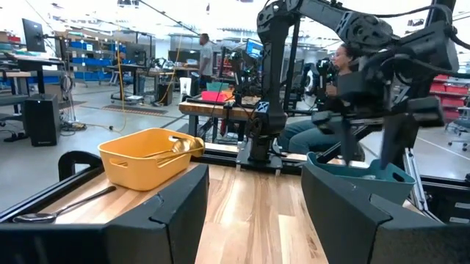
What's the horizontal offset of the black spoon from the tool tip in this view? left: 328 millimeters
depth from camera for the black spoon 382 millimeters
vertical gripper-frame offset to the black spoon? down: 203 millimeters
